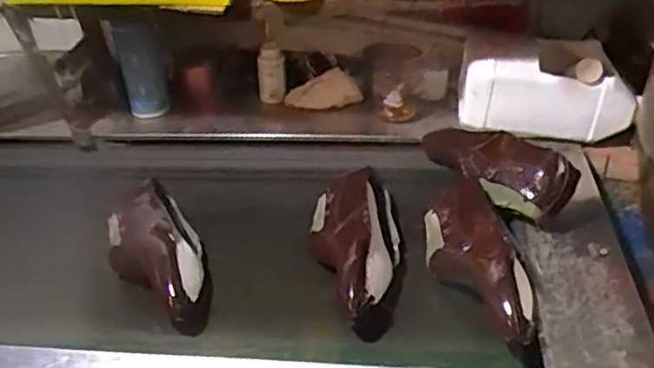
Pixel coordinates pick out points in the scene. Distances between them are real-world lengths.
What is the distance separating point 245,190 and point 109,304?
0.877 feet

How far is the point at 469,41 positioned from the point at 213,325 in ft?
2.256

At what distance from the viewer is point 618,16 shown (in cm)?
113.3

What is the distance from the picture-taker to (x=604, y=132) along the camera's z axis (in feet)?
3.497

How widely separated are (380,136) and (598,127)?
1.146 ft

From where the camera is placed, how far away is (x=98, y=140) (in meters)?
1.115

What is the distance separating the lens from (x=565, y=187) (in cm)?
87.0

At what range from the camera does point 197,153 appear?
109.6cm

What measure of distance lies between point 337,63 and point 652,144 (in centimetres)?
53.7

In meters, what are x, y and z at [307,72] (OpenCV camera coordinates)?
(-0.035, -0.200, 1.186)

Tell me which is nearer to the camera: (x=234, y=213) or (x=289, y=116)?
(x=234, y=213)

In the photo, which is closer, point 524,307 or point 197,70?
point 524,307

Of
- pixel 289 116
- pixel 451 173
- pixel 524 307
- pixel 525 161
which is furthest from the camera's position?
pixel 289 116

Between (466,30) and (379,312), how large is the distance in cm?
61.3

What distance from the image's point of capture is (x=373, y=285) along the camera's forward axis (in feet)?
2.573

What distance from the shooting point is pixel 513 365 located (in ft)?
2.374

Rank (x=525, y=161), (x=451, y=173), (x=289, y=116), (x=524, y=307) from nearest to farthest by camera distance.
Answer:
(x=524, y=307) < (x=525, y=161) < (x=451, y=173) < (x=289, y=116)

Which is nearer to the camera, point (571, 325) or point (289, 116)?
point (571, 325)

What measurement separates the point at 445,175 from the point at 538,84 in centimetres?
20.6

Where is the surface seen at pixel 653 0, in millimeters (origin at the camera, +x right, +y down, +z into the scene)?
(536, -301, 1083)

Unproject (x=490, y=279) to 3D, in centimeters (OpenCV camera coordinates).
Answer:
(19.9, 11.6, 80.3)

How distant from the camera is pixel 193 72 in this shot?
3.879 ft

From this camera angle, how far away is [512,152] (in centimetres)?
91.9
